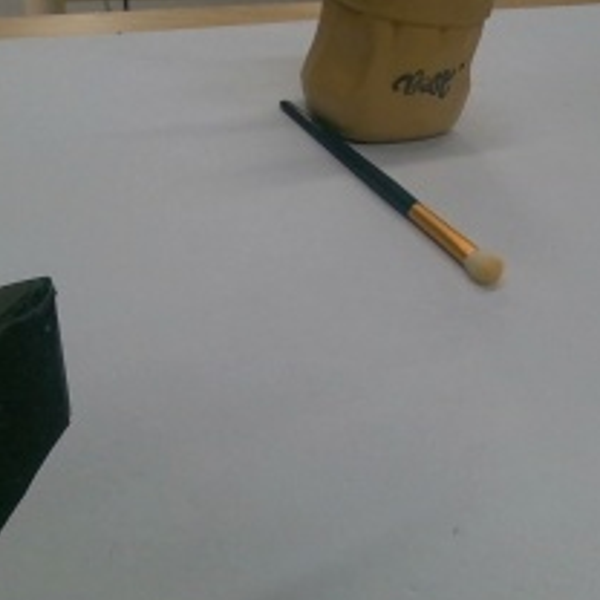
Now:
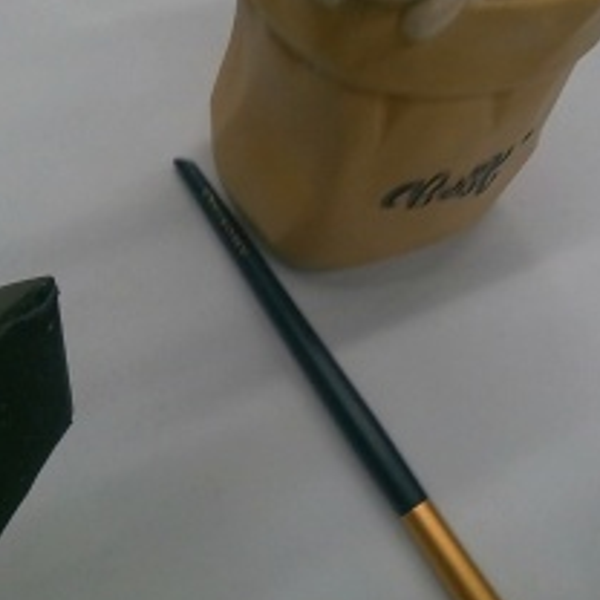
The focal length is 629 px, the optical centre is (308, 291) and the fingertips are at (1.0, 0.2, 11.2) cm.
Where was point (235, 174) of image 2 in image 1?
[315, 90]
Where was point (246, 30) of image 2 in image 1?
[327, 14]
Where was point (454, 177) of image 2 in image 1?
[426, 76]
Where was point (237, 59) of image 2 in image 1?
[321, 33]
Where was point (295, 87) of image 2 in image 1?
[351, 27]
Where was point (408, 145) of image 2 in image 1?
[402, 51]
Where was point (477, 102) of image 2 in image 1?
[432, 30]
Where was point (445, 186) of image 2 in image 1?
[422, 81]
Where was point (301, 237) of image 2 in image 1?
[351, 112]
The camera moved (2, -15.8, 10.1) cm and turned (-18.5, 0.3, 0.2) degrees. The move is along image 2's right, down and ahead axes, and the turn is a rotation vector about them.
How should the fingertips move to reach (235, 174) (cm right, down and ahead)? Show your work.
In image 1: (315, 90)
Lens distortion: small
Without the rotation = (315, 90) rotated by (18.5, -0.3, -0.2) degrees = (311, -170)
Parallax in y = -170 − 174 = -344 px
Pixels from centre = -170 − 291 = -461 px
Depth = (focal length × move down − pixels from centre × move ahead) ÷ parallax = (629 × (-15.8) − (-461) × 10.1) ÷ (-344) = (-9938.2 − (-4656.1)) ÷ (-344) = -5282.1 ÷ (-344) = 15.4 cm
Right of the camera = (x − centre x) × depth ÷ focal length = (235 − 308) × 15.4 ÷ 629 = -1.8 cm
Down from the camera = (y − centre y) × depth ÷ focal length = (174 − 291) × 15.4 ÷ 629 = -2.9 cm
Offset = (right, down, depth) − fingertips = (-1.8, -2.9, 15.4) − (1.0, 0.2, 11.2) = (-2.8, -3.1, 4.2) cm
Between the fingers? no
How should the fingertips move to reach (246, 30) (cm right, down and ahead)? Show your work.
In image 1: (327, 14)
Lens distortion: small
Without the rotation = (327, 14) rotated by (18.5, -0.3, -0.2) degrees = (326, -281)
Parallax in y = -281 − 30 = -311 px
Pixels from centre = -281 − 291 = -572 px
Depth = (focal length × move down − pixels from centre × move ahead) ÷ parallax = (629 × (-15.8) − (-572) × 10.1) ÷ (-311) = (-9938.2 − (-5777.2)) ÷ (-311) = -4161 ÷ (-311) = 13.4 cm
Right of the camera = (x − centre x) × depth ÷ focal length = (246 − 308) × 13.4 ÷ 629 = -1.3 cm
Down from the camera = (y − centre y) × depth ÷ focal length = (30 − 291) × 13.4 ÷ 629 = -5.6 cm
Offset = (right, down, depth) − fingertips = (-1.3, -5.6, 13.4) − (1.0, 0.2, 11.2) = (-2.3, -5.8, 2.2) cm
Between the fingers? no
